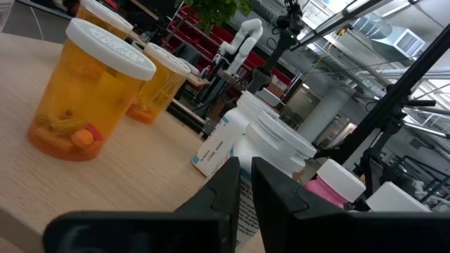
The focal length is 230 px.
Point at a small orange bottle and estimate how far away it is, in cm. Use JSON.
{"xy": [103, 70], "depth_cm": 11.0}
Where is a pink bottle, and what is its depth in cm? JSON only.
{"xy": [336, 185], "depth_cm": 21.0}
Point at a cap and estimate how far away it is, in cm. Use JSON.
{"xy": [95, 41], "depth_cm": 10.3}
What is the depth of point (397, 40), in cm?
347.7
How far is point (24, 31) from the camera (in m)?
2.573
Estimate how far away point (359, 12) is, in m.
2.538
